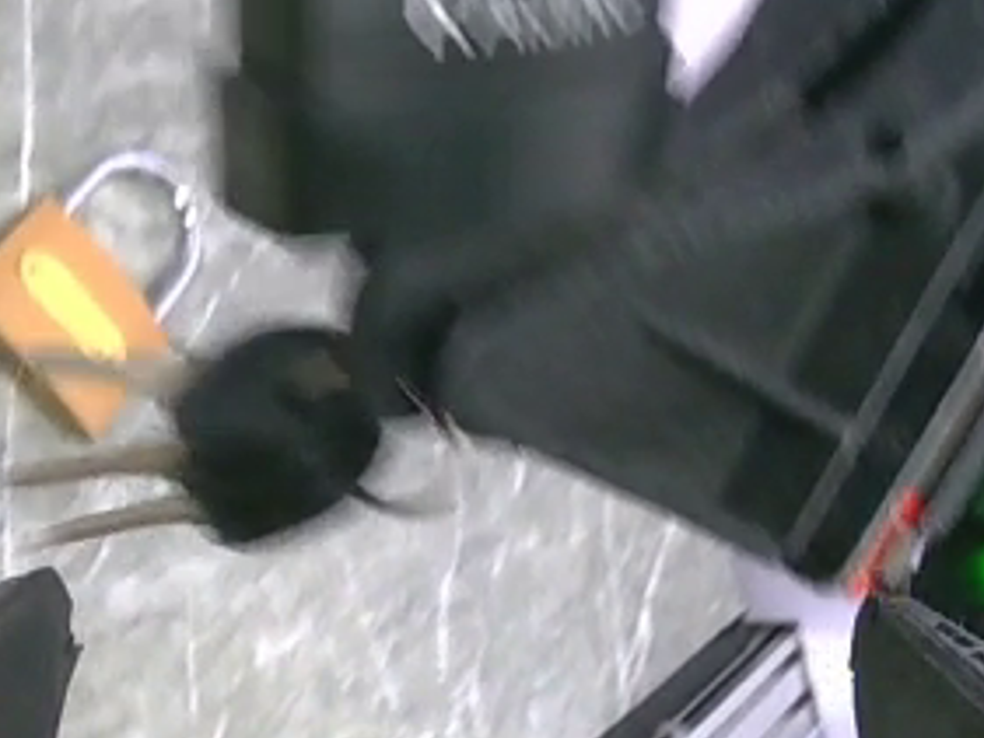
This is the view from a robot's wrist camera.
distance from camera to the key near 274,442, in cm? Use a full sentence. The key near 274,442 sits 17.3 cm from the camera.
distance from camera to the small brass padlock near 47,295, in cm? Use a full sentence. The small brass padlock near 47,295 sits 44.1 cm from the camera.
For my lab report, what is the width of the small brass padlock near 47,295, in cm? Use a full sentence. Measured across, the small brass padlock near 47,295 comes to 6.4 cm.
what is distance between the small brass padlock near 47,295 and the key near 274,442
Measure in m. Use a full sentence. The small brass padlock near 47,295 and the key near 274,442 sit about 0.298 m from each other.
